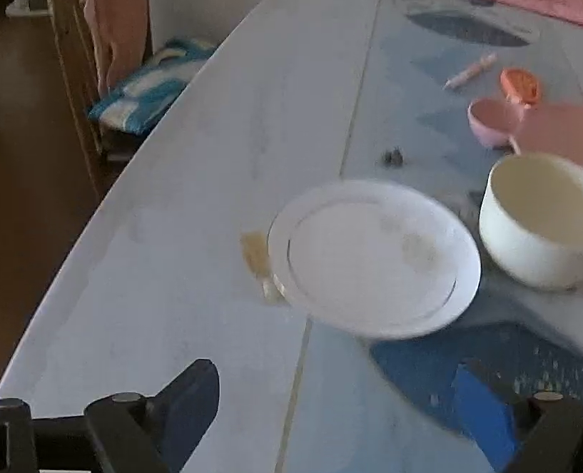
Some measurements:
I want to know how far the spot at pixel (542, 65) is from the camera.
Close to 660 millimeters.

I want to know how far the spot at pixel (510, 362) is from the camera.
Close to 335 millimeters.

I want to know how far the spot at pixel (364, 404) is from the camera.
Close to 315 millimeters.

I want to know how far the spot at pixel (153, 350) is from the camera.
Close to 341 millimeters.

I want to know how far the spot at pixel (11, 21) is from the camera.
Close to 2653 millimeters.

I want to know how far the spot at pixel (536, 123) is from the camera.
Close to 509 millimeters.

